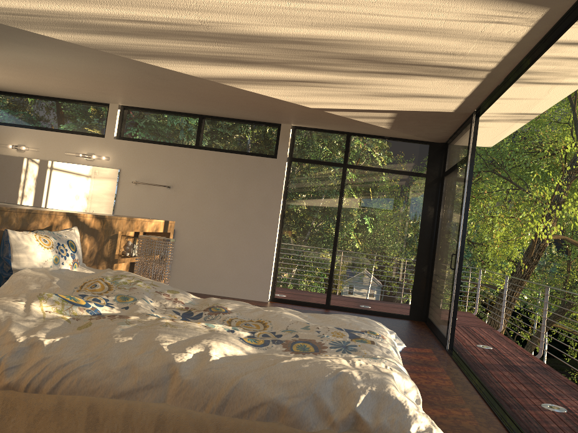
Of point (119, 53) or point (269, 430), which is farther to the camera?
point (119, 53)

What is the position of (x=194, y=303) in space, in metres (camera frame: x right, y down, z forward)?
(-0.50, 0.46, 2.97)

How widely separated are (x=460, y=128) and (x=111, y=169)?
478 cm

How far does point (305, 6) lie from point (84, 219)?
196 cm

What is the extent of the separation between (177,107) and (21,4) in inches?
169

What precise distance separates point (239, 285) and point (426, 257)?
8.54 feet

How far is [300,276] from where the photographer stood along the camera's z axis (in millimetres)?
7692

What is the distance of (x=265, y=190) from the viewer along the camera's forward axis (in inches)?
303

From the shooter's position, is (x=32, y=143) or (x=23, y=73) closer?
(x=23, y=73)

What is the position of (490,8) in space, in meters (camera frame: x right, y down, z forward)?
(1.13, -1.17, 2.98)

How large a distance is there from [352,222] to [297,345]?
5.49 meters

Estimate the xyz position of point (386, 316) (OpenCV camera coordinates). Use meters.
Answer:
(1.34, 1.38, 7.51)

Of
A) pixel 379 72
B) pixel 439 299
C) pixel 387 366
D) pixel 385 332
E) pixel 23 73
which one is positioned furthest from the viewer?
pixel 439 299

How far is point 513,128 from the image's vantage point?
6.63 meters

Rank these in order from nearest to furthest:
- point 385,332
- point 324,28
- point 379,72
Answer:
point 385,332 < point 324,28 < point 379,72

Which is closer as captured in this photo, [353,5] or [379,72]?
[353,5]

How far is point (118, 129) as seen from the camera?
8064 mm

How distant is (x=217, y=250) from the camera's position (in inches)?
305

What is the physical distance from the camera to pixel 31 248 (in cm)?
284

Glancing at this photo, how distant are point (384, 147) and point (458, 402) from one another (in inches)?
176

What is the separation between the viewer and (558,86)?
4.69 meters

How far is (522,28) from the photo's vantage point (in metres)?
3.29

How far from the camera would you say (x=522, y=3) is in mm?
2915
